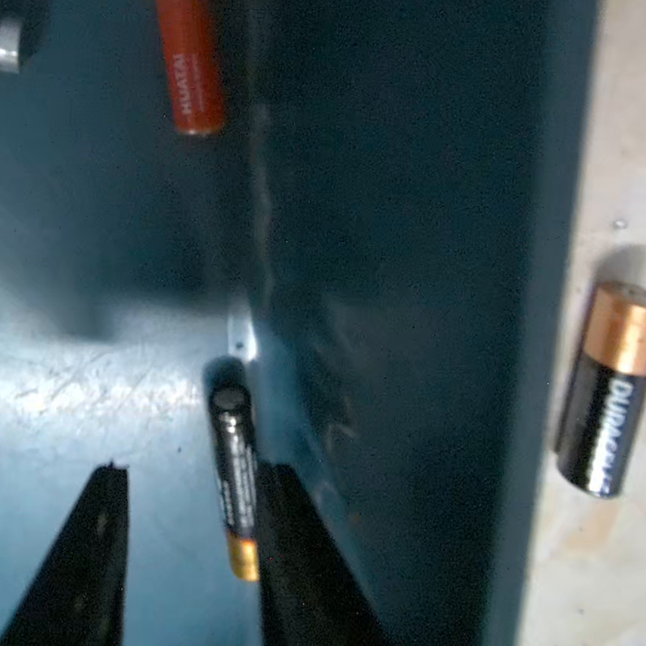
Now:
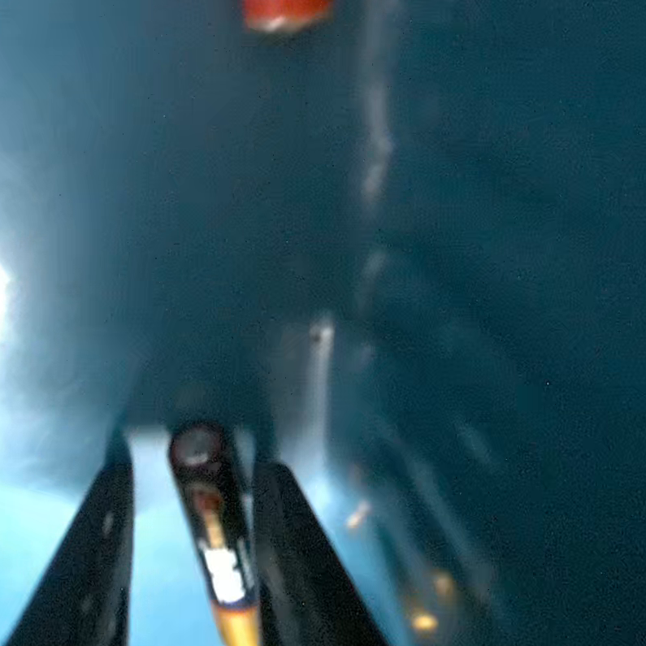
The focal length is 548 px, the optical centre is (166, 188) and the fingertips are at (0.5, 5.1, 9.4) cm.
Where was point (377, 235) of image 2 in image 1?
[268, 263]
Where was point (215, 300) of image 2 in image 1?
[163, 315]
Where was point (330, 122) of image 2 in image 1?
[232, 190]
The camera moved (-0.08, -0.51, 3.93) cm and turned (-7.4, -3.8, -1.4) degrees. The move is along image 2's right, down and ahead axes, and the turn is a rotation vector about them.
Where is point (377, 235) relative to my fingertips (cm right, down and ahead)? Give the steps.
Match in image 1: (268, 263)
Lens distortion: small
Without the rotation = (268, 263) rotated by (7.4, 3.8, 1.4) degrees = (304, 195)
Shift in x = 304 - 377 = -73 px
Pixels from centre = 304 - 166 = 138 px
Depth = (focal length · move right - pixels from centre · move ahead) / shift = (548 · (-0.08) - 138 · 3.93) / (-73) = (-43.84 - 542.34) / (-73) = -586.18 / (-73) = 8.0 cm
Right of the camera = (x - centre x) · depth / focal length = (377 - 166) · 8.0 / 548 = 3.1 cm
Down from the camera = (y - centre y) · depth / focal length = (235 - 188) · 8.0 / 548 = 0.7 cm
Offset = (right, down, depth) - fingertips = (3.1, 0.7, 8.0) - (0.5, 5.1, 9.4) = (2.6, -4.4, -1.4) cm
Between the fingers? no
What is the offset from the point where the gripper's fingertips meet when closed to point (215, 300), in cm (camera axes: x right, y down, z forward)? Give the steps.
Match in image 1: (163, 315)
Lens distortion: small, but non-square pixels can throw off triangulation
Depth ≈ 8.4 cm
Right of the camera = (x - centre x) · depth / focal length = (215 - 166) · 8.4 / 548 = 0.8 cm
Down from the camera = (y - centre y) · depth / focal length = (300 - 188) · 8.4 / 548 = 1.7 cm
Offset = (right, down, depth) - fingertips = (0.8, 1.7, 8.4) - (0.5, 5.1, 9.4) = (0.3, -3.4, -1.0) cm
Between the fingers? no
